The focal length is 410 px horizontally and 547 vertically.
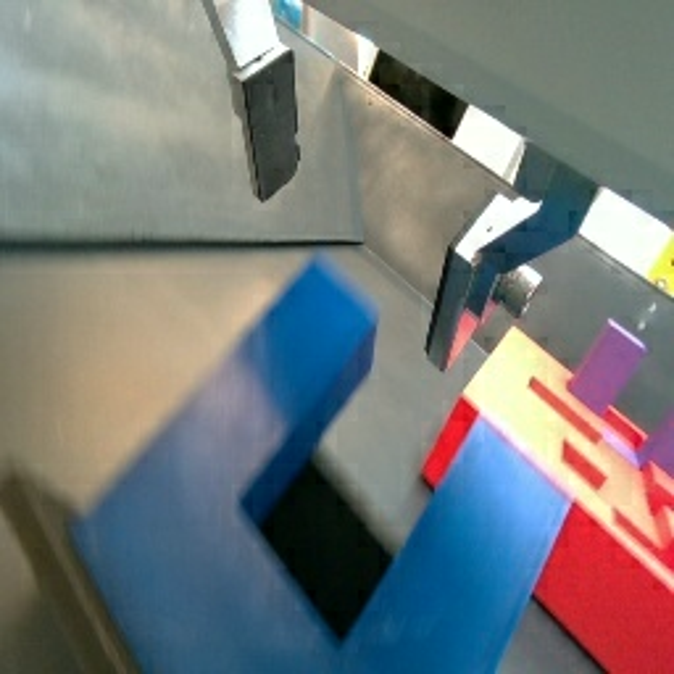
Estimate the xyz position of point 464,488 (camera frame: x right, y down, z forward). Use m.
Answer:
(0.038, 0.032, 0.116)

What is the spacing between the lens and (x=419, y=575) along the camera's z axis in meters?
0.106

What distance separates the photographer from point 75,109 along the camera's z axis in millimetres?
263

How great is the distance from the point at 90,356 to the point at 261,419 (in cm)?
12.7

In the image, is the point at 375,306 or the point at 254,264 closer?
the point at 254,264

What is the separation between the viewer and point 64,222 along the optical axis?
247 mm

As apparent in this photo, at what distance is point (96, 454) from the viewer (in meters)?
0.168

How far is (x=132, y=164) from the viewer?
29.3 cm

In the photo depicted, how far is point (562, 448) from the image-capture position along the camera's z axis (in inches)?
10.31

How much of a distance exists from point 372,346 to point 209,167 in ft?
0.870

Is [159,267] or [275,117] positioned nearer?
[275,117]

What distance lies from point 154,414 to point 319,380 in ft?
0.355

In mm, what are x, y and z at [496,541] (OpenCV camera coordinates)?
(45, 41, 109)

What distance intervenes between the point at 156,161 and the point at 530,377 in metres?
0.324

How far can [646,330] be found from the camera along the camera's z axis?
1.483 feet

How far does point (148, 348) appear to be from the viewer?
227mm

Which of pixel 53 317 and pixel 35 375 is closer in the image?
pixel 35 375

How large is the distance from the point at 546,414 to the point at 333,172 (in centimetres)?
35.4

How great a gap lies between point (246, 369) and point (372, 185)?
49.6cm

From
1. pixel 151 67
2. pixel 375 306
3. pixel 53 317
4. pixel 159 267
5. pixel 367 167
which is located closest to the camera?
pixel 53 317

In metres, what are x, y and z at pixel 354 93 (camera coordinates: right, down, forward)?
(0.036, -0.269, 0.603)

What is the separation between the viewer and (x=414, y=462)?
0.277m

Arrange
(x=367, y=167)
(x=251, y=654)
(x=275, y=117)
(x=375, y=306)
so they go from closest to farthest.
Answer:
(x=251, y=654) < (x=275, y=117) < (x=375, y=306) < (x=367, y=167)
